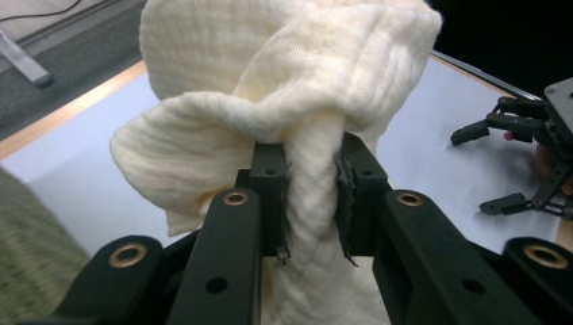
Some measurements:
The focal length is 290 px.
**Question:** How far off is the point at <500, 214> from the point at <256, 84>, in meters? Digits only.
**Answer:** 0.337

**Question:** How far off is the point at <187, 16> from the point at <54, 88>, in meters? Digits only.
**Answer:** 1.421

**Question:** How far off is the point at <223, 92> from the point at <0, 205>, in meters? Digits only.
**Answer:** 0.163

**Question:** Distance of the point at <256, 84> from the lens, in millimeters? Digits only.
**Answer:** 102

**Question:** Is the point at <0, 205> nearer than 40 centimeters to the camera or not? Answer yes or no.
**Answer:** yes

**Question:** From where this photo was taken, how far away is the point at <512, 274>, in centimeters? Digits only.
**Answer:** 6.0

